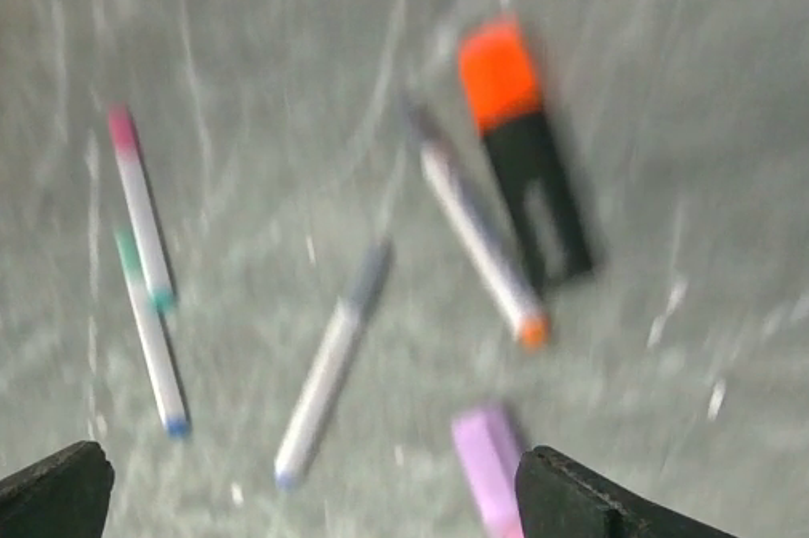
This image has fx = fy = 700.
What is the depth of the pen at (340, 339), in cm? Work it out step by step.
Actual size ≈ 12.7 cm
Edge pixels: (279, 486), (381, 242)
Apparent size = √((381 − 279)² + (486 − 242)²) = 264 px
Distance from the camera = focal length × actual size ÷ apparent size = 700 × 12.7 ÷ 264 = 33.7 cm
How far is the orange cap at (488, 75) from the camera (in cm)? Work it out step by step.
Actual size ≈ 2.8 cm
Edge pixels: (463, 84), (533, 61)
Apparent size = √((533 − 463)² + (84 − 61)²) = 74 px
Distance from the camera = focal length × actual size ÷ apparent size = 700 × 2.8 ÷ 74 = 26.5 cm
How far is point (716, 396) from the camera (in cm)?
24.8
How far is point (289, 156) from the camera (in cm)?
35.0
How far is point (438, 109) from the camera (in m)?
0.307
